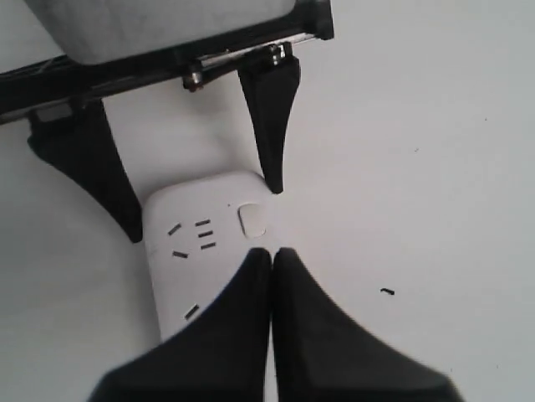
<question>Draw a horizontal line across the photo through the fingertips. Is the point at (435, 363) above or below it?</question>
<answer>The point at (435, 363) appears below the fingertips in the photo.</answer>
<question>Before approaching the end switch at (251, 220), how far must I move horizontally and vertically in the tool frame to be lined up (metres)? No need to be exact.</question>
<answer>It's 0.01 metres left and 0.02 metres down in the gripper's frame.</answer>
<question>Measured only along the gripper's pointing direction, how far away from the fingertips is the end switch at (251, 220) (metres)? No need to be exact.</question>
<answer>About 0.10 metres, forward only.</answer>
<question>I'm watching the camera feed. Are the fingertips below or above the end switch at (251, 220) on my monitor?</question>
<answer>In the picture, the fingertips are below the end switch at (251, 220).</answer>
